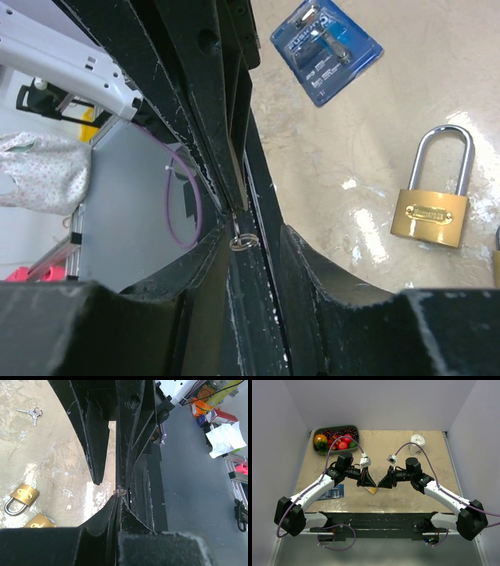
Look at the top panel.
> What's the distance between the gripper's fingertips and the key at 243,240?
My estimate: 1.5 centimeters.
